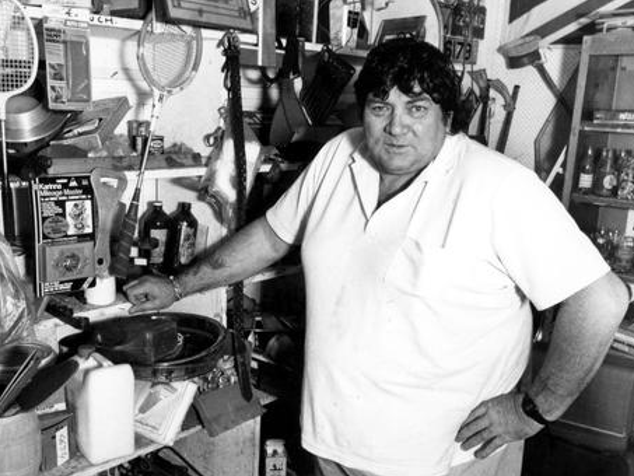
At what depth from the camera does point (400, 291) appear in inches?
73.6

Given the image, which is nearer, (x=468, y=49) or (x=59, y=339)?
(x=59, y=339)

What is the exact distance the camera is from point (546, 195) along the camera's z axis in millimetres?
1797

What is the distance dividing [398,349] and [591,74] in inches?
90.7

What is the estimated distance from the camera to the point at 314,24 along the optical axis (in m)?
2.91

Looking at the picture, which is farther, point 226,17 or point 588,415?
point 588,415

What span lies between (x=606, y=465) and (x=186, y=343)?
2.34 m

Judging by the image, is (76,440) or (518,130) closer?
(76,440)

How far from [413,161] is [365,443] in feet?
2.74

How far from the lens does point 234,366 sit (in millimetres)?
2379

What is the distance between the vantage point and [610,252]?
12.3ft

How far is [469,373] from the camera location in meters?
1.92

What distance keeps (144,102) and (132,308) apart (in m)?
0.80

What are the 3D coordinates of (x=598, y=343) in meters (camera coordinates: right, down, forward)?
(0.75, 0.28, 1.80)

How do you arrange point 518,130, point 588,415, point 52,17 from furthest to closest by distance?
point 518,130, point 588,415, point 52,17

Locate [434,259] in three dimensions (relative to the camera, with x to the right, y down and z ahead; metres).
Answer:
(0.32, 0.06, 1.83)

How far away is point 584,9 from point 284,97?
7.16 feet

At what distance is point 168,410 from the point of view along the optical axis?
2087 mm

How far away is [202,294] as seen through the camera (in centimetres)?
230

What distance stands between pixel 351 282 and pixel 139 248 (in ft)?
2.53

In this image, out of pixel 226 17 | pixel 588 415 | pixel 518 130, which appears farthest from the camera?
pixel 518 130

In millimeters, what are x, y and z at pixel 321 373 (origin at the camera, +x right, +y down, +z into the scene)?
(12, 409, 2019)

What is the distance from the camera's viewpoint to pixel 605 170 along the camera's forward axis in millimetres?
3604
